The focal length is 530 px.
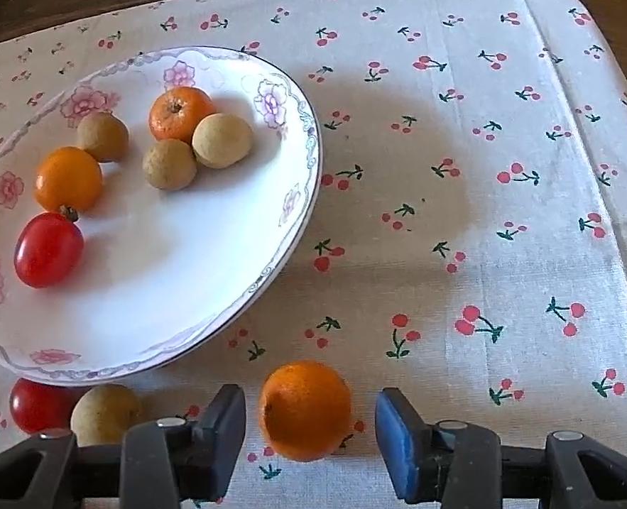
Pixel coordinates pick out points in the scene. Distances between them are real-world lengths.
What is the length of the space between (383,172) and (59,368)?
0.166 meters

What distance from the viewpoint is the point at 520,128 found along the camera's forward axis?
0.800ft

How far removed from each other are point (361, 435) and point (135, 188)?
6.42 inches

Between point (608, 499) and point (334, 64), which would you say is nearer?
point (608, 499)

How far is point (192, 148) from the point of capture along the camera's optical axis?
24.5 centimetres

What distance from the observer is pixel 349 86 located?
27.9 cm

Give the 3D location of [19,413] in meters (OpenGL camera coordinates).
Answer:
(-0.121, -0.064, -0.187)

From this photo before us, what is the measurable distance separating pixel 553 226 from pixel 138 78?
229mm

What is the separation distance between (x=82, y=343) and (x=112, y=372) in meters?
0.045

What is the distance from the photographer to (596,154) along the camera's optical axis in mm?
227

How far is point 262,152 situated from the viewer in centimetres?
24.7

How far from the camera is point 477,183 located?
23.2cm

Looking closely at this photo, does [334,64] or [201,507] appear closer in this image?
[201,507]

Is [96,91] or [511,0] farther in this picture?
[511,0]

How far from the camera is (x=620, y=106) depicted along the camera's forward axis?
24.0 centimetres

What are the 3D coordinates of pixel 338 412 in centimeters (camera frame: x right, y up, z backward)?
(0.8, -4.9, -16.1)

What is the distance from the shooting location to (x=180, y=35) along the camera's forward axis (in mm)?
331

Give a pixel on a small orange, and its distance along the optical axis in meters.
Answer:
[304, 409], 0.158 meters
